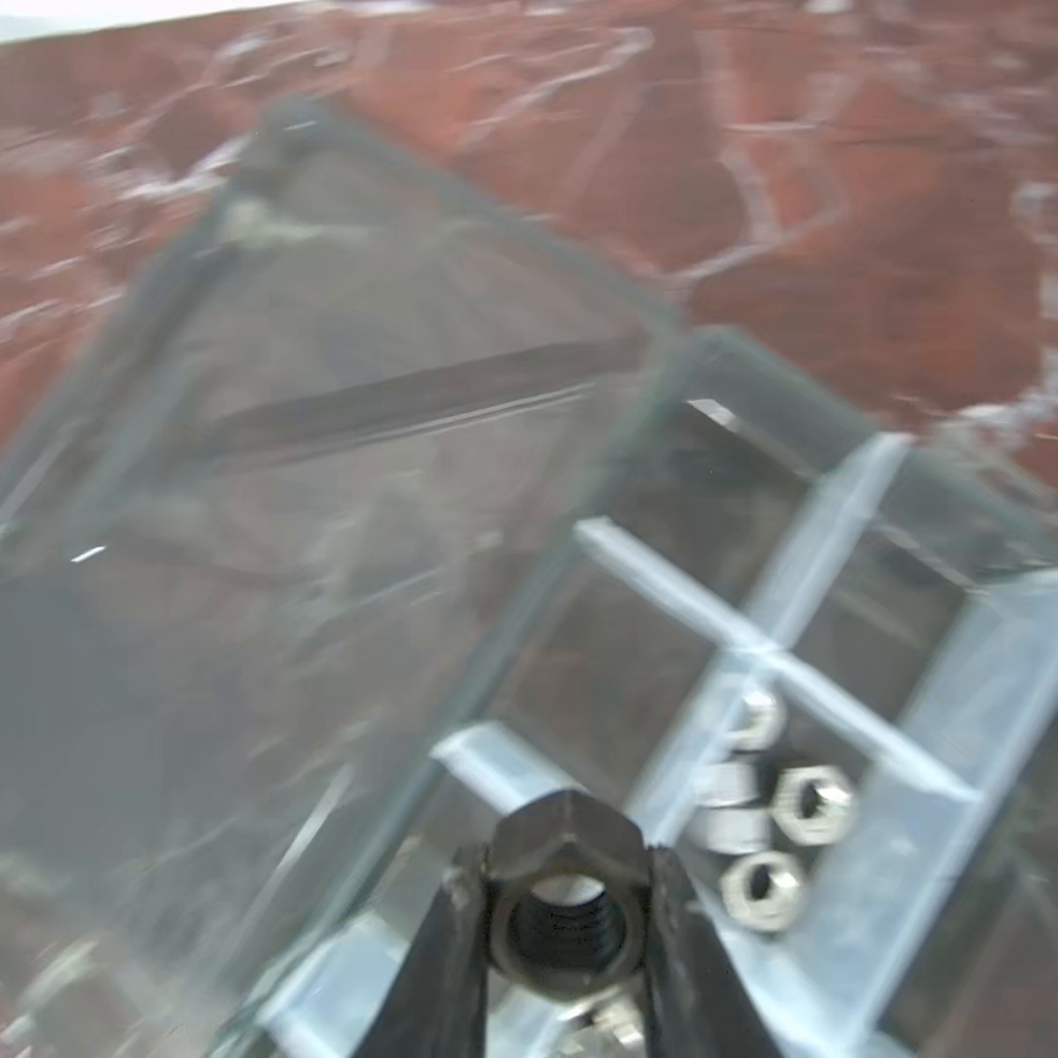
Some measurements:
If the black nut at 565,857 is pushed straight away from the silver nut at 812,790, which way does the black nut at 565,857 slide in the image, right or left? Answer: left
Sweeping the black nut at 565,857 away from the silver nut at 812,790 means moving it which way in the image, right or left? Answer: left
